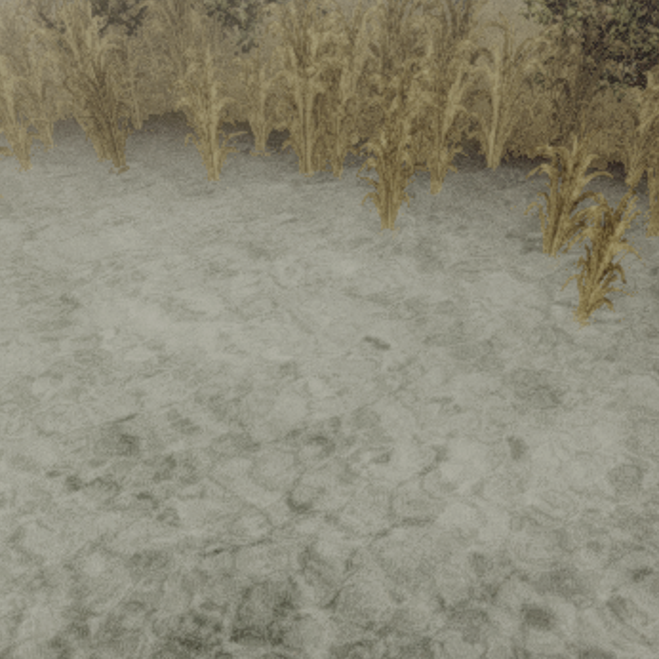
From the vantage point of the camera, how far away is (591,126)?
838cm

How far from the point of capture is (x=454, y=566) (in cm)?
362

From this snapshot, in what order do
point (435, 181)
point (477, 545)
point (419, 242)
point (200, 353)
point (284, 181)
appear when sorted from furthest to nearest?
point (284, 181), point (435, 181), point (419, 242), point (200, 353), point (477, 545)

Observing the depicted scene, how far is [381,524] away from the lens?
12.7ft

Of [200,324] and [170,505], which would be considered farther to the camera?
[200,324]

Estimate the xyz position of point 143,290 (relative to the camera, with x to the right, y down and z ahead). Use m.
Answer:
(-1.87, -0.37, 6.10)

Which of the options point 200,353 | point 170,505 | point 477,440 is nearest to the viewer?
point 170,505

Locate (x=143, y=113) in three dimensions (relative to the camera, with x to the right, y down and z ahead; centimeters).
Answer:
(-295, -336, 982)

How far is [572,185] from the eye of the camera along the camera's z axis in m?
5.87

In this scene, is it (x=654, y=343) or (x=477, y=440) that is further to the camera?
(x=654, y=343)

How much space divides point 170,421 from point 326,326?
1.69 metres

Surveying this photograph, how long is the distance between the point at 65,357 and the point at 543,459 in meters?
4.01

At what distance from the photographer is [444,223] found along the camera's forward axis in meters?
7.05

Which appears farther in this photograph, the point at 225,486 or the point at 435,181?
the point at 435,181

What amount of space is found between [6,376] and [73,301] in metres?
1.12

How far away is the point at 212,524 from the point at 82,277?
11.6ft

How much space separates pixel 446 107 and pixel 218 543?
5314 millimetres

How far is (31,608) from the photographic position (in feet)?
11.2

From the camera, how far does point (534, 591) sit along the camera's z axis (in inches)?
137

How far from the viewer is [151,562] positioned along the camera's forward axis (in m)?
3.65

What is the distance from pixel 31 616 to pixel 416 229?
528cm

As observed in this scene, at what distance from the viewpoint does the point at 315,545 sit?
3.75 m

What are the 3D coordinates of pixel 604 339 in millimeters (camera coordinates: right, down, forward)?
(2360, 115, 5356)
